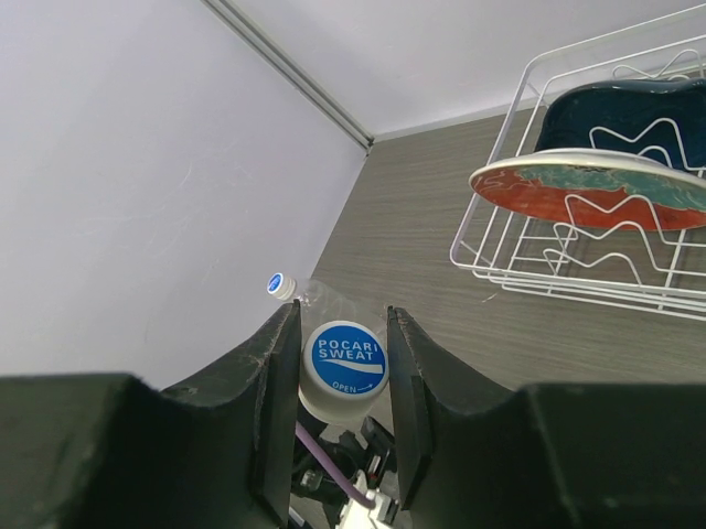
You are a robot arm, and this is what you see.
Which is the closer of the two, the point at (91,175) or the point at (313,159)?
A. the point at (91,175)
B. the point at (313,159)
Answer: A
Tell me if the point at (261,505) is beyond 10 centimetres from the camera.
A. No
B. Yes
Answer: A
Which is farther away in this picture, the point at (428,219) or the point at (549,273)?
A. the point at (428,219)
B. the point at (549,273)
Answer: A
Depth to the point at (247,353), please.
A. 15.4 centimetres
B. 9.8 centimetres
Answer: B
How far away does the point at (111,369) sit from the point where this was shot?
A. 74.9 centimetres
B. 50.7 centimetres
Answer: A
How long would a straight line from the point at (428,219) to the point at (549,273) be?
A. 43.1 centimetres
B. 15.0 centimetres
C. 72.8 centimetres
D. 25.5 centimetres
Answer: D
